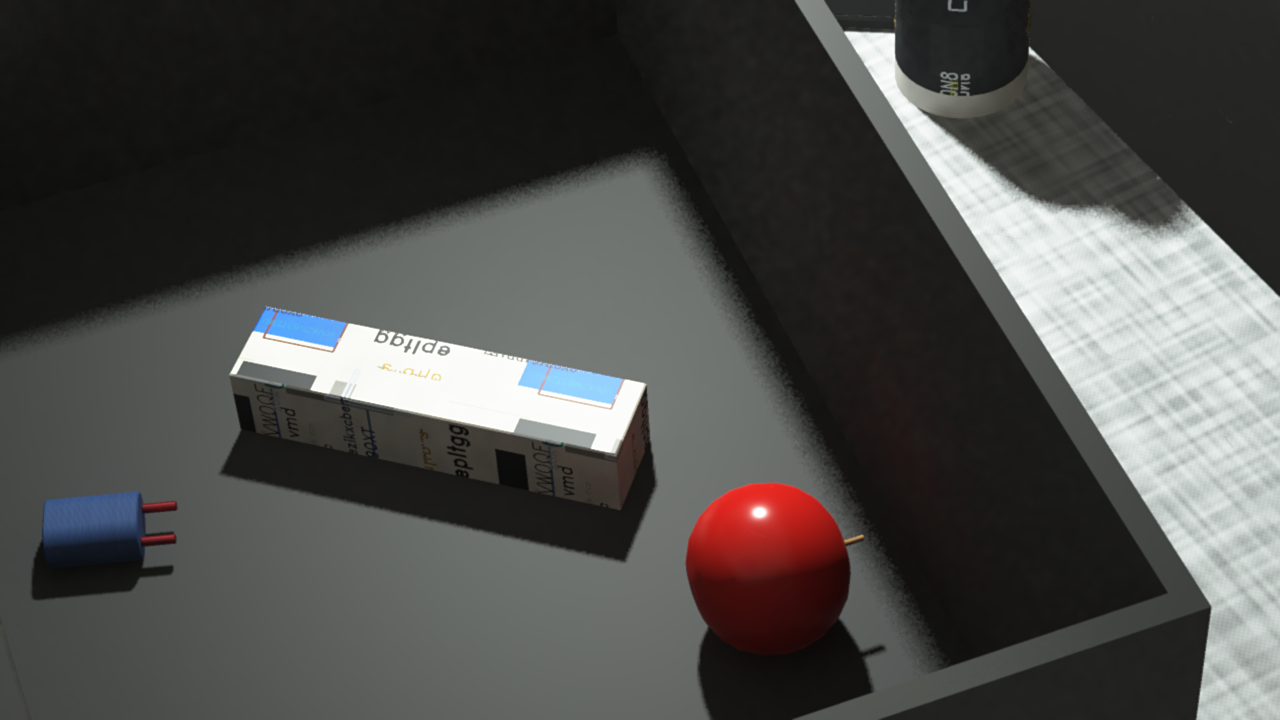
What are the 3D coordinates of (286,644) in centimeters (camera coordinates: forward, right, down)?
(137.3, -15.2, 12.2)

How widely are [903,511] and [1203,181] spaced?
45.2cm

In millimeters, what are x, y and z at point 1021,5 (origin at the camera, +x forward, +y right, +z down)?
(1542, 184, -171)

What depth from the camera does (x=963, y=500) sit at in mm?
1293

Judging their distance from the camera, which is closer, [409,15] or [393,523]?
[393,523]

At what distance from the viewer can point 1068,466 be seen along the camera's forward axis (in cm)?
115.6

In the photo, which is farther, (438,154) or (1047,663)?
(438,154)

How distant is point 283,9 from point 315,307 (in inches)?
5.83

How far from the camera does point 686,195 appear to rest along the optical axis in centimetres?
154.7

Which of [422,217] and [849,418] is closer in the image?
[849,418]

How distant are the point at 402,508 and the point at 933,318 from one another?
0.940ft

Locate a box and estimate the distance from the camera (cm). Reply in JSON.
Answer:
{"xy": [442, 407], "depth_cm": 141.0}

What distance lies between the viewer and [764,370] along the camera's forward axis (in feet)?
4.815

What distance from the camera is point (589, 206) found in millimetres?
1545

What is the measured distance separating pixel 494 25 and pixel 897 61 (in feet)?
0.660

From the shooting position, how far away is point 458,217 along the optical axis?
154.5 cm

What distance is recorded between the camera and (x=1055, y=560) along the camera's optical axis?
120.2cm

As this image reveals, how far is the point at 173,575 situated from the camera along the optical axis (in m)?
1.402
